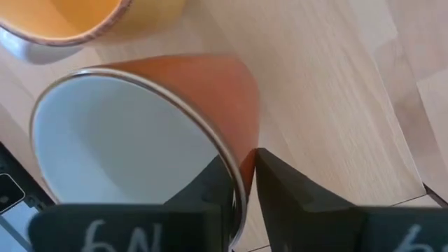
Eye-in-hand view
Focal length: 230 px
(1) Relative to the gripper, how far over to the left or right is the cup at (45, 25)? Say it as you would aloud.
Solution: Left three inches.
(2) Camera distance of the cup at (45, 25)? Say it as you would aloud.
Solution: Four inches.
